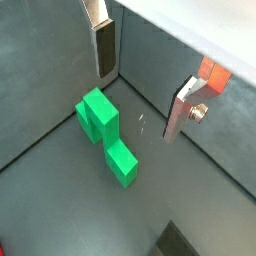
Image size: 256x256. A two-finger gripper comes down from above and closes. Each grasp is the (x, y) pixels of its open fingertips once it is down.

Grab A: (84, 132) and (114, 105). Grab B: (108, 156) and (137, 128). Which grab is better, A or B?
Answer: A

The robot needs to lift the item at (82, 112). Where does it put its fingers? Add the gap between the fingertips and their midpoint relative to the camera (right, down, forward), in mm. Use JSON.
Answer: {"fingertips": [[74, 120], [118, 106]], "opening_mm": 84, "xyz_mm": [-52, -22, 291]}

